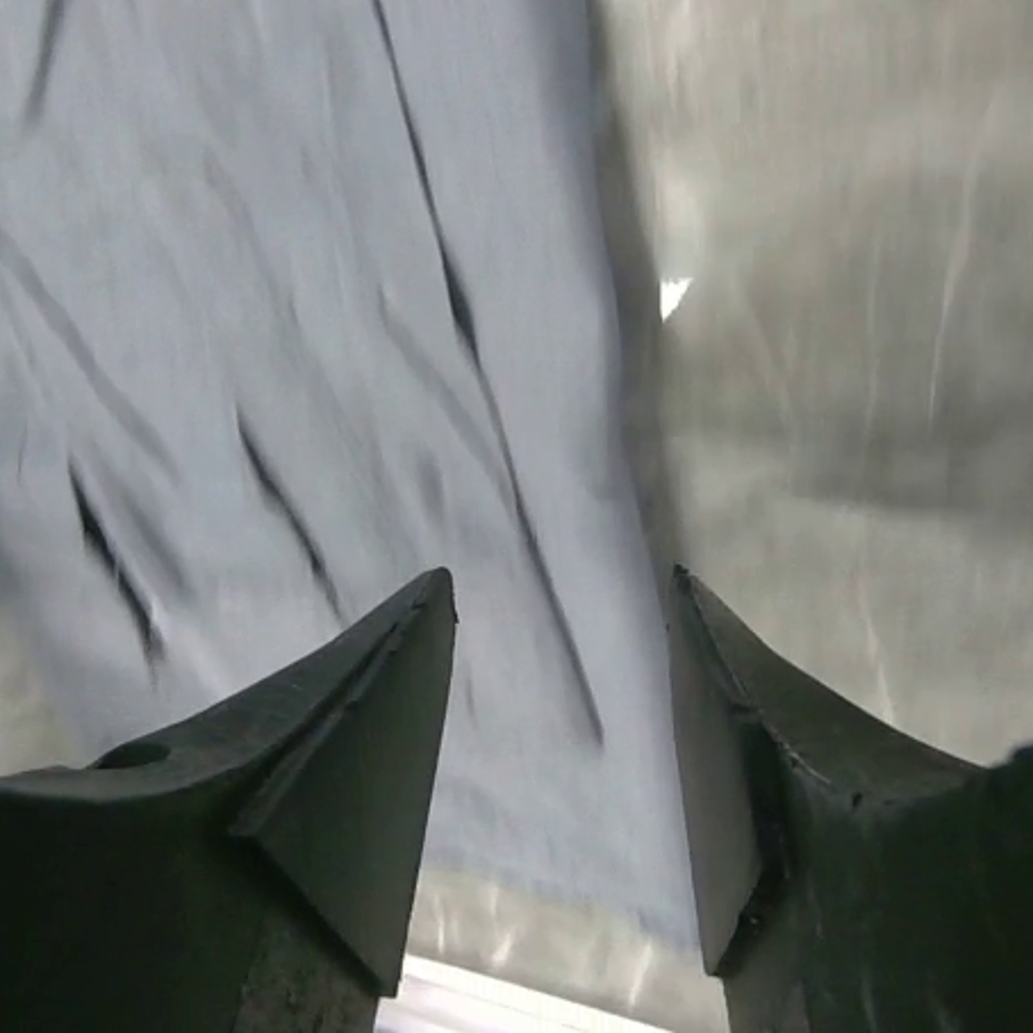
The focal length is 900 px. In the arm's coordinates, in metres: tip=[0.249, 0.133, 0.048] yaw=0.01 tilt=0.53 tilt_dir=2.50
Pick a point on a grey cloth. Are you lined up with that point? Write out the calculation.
Grey cloth: pixel (149, 287)
Spot straight below the gripper: (645, 484)
Gap right in the picture ≈ -0.125 m
Gap up in the picture ≈ 0.024 m
Picture right, in the arm's axes = (cos(yaw), sin(yaw)) = (cos(0.01), sin(0.01)) = (1.000, 0.010)
Picture up, in the arm's axes = (-sin(yaw), cos(yaw)) = (-0.010, 1.000)
Move = gap right * picture right + gap up * picture up = -0.125 * (1.000, 0.010) + 0.024 * (-0.010, 1.000) = (-0.125, 0.023) m
Target = tip + move = (0.249, 0.133) + (-0.125, 0.023) = (0.124, 0.156) m
Length of the move = sqrt((-0.125)^2 + 0.023^2) = 0.127 m
Lined up (within 0.02 m)? 0.127 >= 0.02, so no
